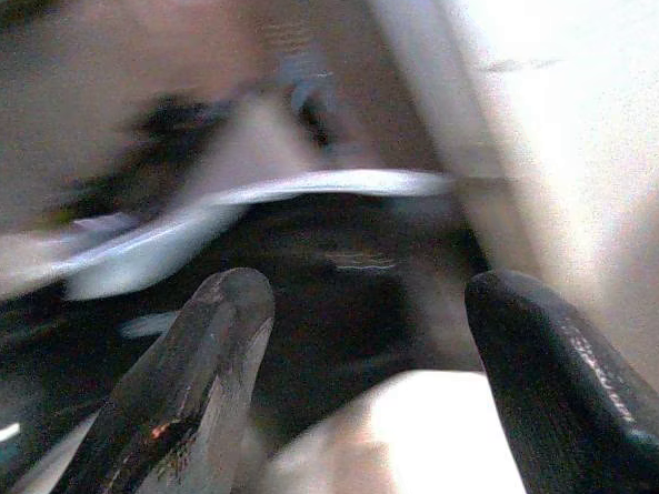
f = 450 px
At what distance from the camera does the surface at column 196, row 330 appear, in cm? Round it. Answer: 7 centimeters.
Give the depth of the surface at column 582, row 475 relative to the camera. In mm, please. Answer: 61 millimeters.
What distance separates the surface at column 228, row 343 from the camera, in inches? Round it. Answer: 3 inches.
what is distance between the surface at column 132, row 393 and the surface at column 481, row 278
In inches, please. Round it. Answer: 3 inches.
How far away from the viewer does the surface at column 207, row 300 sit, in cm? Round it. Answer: 8 centimeters.
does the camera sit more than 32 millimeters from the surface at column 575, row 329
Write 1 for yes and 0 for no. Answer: 1
